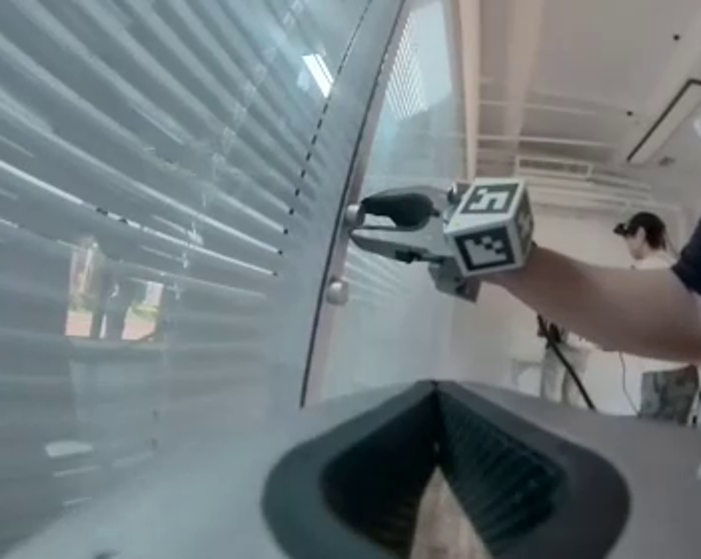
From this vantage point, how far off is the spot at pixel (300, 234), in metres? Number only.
0.331
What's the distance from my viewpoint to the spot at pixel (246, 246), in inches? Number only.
10.4
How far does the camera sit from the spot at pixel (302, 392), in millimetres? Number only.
336
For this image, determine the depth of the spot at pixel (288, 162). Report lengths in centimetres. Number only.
29.3
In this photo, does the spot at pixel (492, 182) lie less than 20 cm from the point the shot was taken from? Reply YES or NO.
NO
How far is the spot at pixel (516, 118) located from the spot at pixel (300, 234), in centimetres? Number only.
360.3
